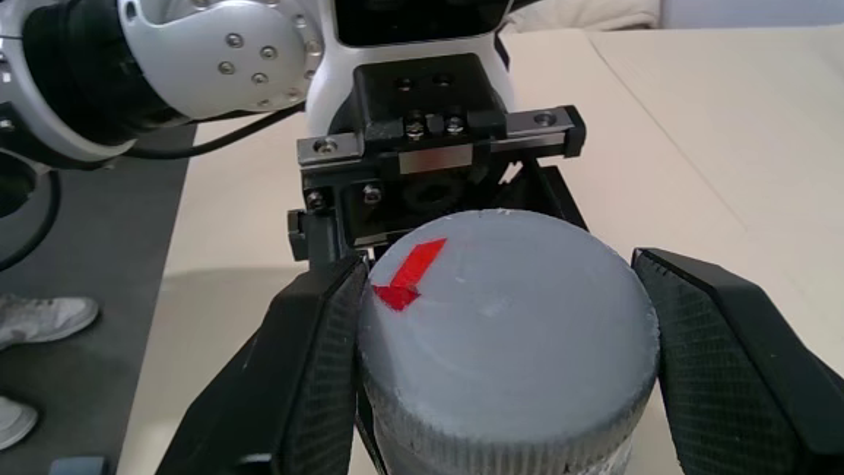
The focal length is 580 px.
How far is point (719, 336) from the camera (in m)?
0.07
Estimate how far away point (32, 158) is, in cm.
22.5
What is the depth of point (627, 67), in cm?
59.1
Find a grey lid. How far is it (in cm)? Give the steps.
Position in the image: (504, 322)
Endpoints: (359, 345), (657, 345)
Size in pixels = 657 − 359 = 298 px
True size ≈ 4.6 cm
Depth = focal length × true size ÷ size in pixels = 580 × 4.6 ÷ 298 = 9.0 cm
